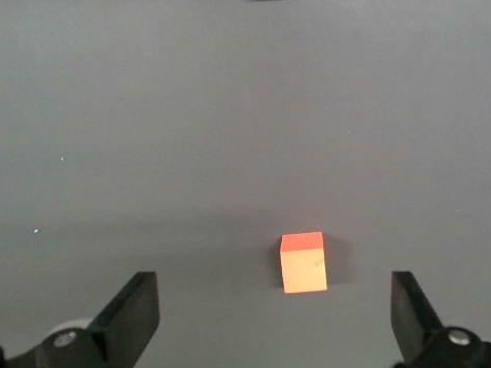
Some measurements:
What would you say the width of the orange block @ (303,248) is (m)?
0.060 m
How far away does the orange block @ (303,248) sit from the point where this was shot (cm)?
55.6 cm
